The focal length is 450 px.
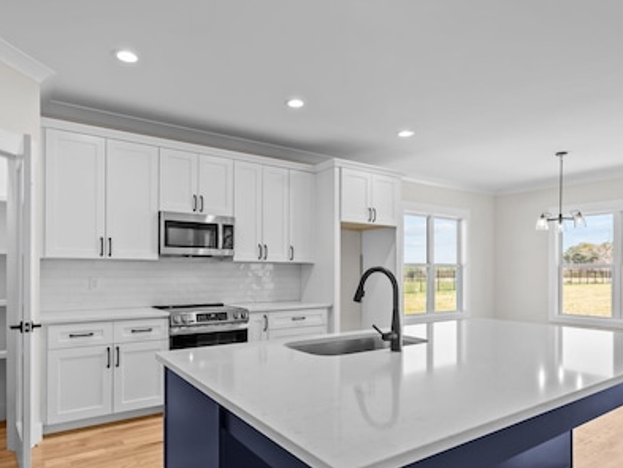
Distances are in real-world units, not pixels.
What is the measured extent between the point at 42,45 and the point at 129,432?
8.79 ft

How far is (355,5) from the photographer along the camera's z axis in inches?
95.8

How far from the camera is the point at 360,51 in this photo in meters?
2.92

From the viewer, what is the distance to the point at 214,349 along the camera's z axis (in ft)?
6.17

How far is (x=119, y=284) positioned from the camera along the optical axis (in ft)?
13.0

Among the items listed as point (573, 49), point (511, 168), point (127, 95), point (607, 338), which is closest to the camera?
point (607, 338)

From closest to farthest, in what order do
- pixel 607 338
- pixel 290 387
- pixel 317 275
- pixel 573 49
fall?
pixel 290 387
pixel 607 338
pixel 573 49
pixel 317 275

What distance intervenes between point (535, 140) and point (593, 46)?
2011mm

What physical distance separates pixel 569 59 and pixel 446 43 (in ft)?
2.85

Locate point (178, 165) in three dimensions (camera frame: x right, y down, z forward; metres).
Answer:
(-1.20, -0.59, 4.04)

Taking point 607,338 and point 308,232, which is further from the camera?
point 308,232

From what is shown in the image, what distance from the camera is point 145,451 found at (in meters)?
2.88

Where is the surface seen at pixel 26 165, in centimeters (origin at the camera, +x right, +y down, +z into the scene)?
(-168, -39, 262)

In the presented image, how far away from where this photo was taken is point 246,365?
1595mm

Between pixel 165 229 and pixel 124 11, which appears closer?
pixel 124 11

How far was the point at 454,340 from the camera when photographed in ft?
7.15

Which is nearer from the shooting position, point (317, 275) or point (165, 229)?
point (165, 229)

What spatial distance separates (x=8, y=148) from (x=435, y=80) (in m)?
2.84

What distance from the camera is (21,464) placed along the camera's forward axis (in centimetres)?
241

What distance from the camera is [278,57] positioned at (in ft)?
9.77

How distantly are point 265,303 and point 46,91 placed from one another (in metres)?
2.70

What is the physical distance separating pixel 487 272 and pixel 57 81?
21.1 feet

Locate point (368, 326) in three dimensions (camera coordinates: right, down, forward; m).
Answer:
(0.69, 1.14, 5.44)
